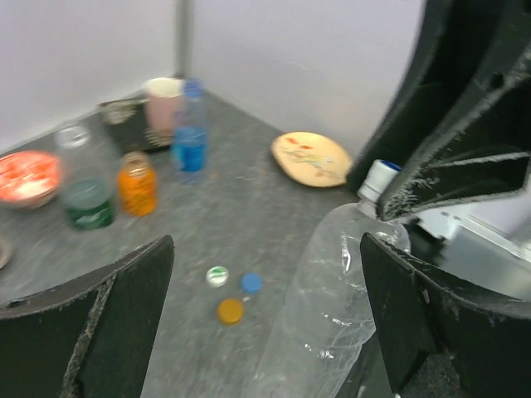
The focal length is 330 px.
the patterned bowl @ (x=28, y=172) depth value ... 23 in
the orange bottle depth estimate ... 21 in
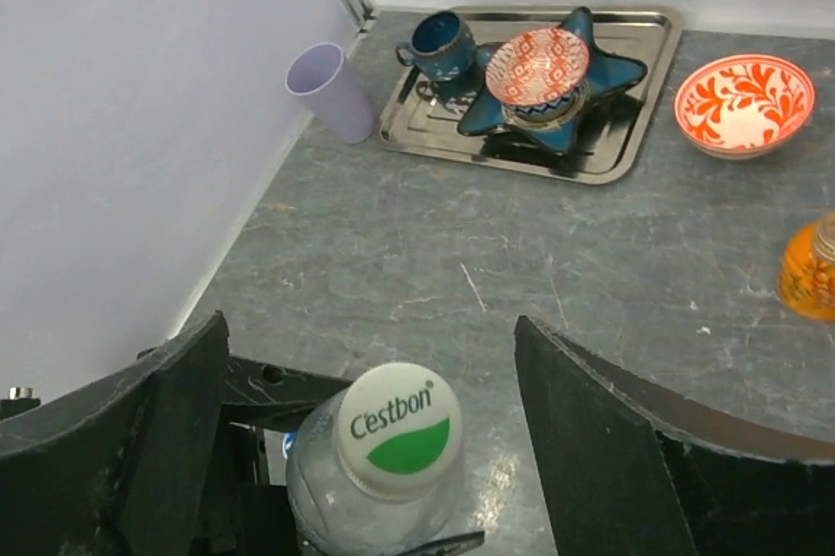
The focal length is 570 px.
the dark mug depth value ... 29 in
the metal tray depth estimate ... 31 in
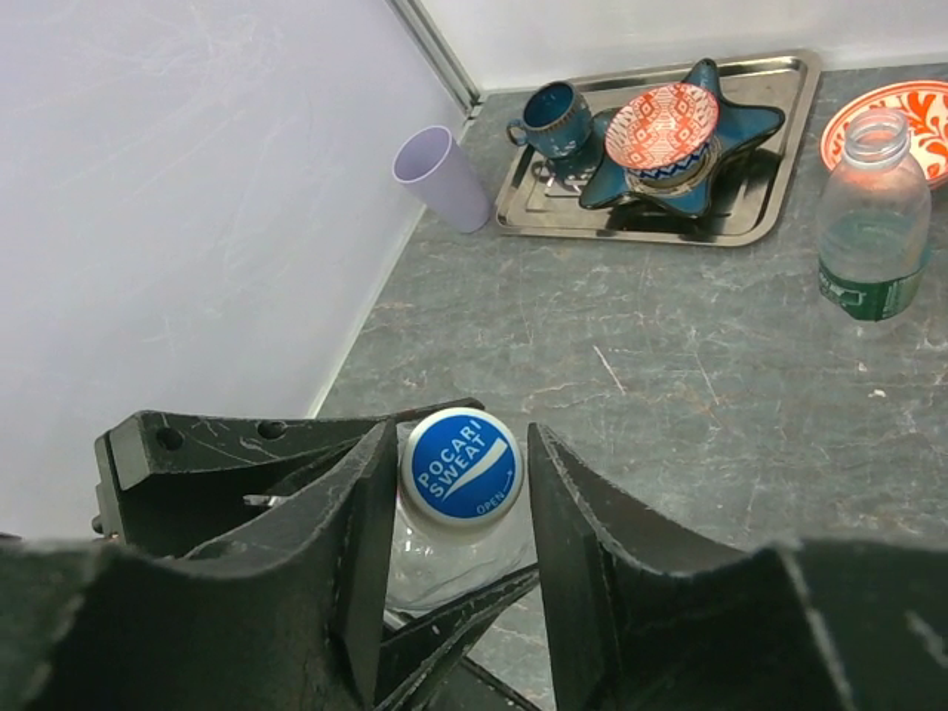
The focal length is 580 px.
the cap depth value ... 5 in
the bowl @ (x=656, y=137) depth estimate ... 26 in
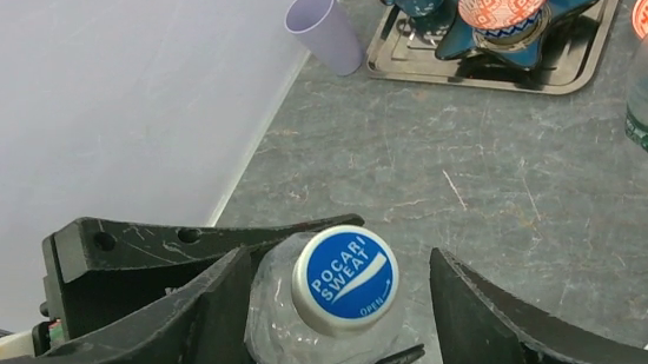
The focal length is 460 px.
the cap @ (x=344, y=283) depth value ... 5 in
the bowl @ (x=502, y=2) depth estimate ... 25 in
